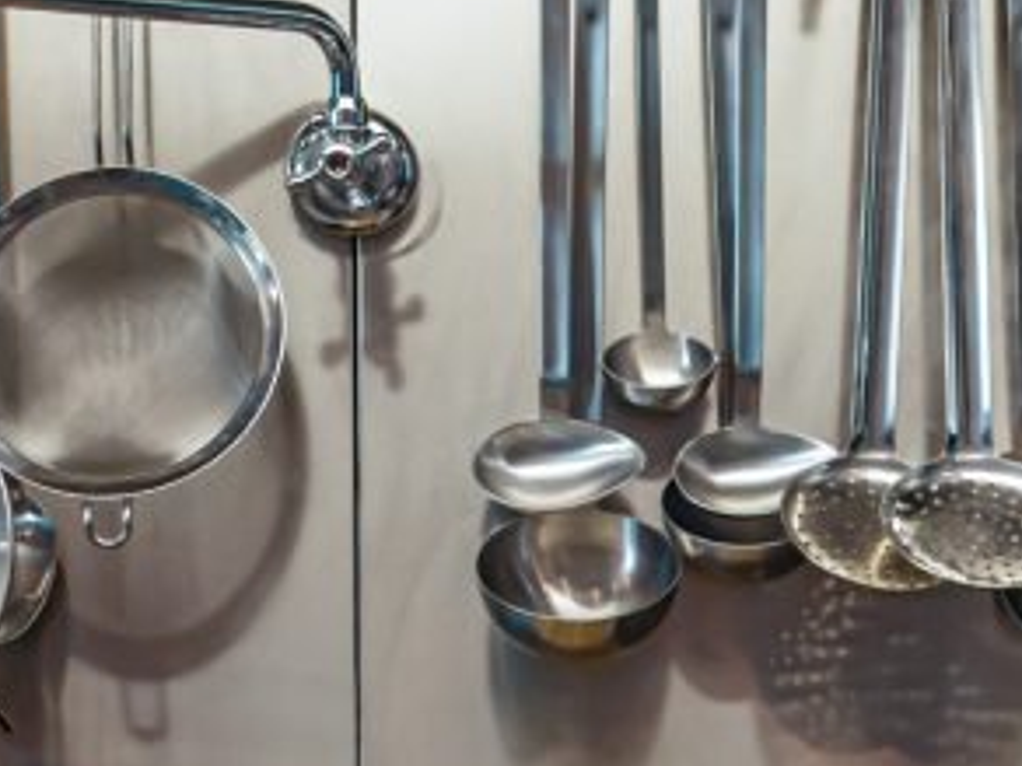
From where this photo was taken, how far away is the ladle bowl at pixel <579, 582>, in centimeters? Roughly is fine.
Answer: about 245 cm
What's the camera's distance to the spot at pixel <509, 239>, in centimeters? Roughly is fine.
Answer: about 245 cm
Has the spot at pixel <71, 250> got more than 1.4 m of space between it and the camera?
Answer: yes
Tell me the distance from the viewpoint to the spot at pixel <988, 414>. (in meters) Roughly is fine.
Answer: about 2.46 m
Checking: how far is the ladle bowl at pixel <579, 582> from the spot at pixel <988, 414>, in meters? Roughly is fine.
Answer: about 0.26 m
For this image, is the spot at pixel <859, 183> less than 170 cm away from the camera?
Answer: no
